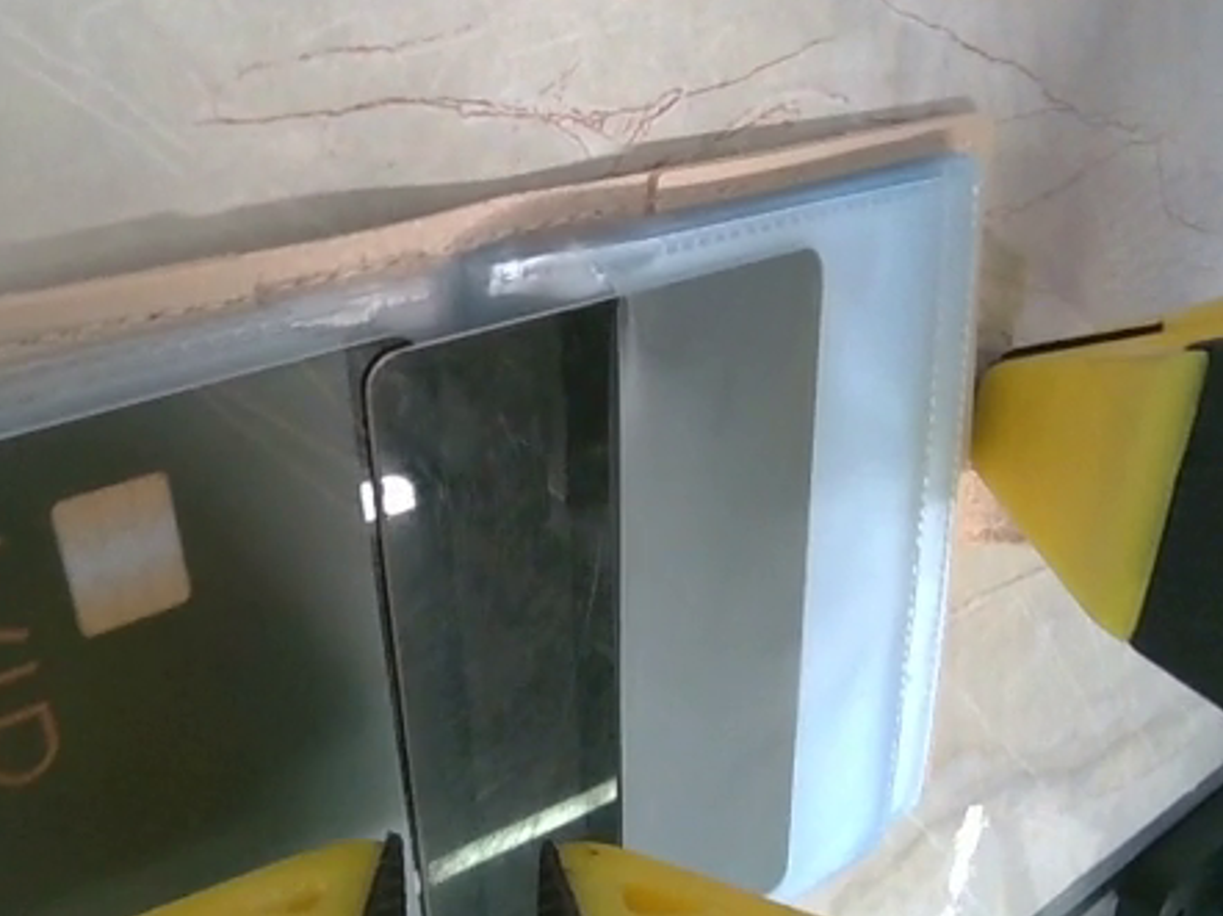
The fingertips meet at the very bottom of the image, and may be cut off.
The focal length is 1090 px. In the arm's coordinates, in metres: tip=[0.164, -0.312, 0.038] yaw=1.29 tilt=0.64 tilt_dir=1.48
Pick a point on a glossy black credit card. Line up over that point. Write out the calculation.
Glossy black credit card: at (496, 626)
Going straight down, the gripper lands at: (375, 807)
Offset right in the image: about 0.015 m
Offset up in the image: about 0.015 m
Image right, in the arm's axes = (cos(yaw), sin(yaw)) = (cos(1.29), sin(1.29)) = (0.277, 0.961)
Image up, in the arm's axes = (-sin(yaw), cos(yaw)) = (-0.961, 0.277)
Move = offset right * image right + offset up * image up = 0.015 * (0.277, 0.961) + 0.015 * (-0.961, 0.277) = (-0.010, 0.019) m
Target = tip + move = (0.164, -0.312) + (-0.010, 0.019) = (0.154, -0.293) m
Distance to move = sqrt((-0.010)^2 + 0.019^2) = 0.021 m
Lined up already (within 0.02 m)? 0.021 >= 0.02, so no
